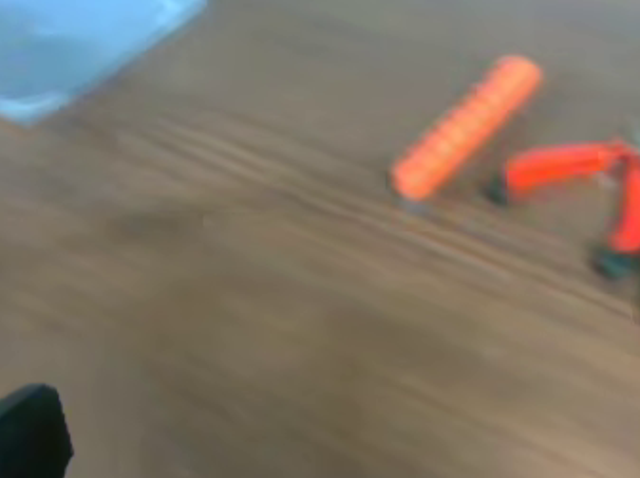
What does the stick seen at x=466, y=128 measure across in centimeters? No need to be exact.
3 centimeters
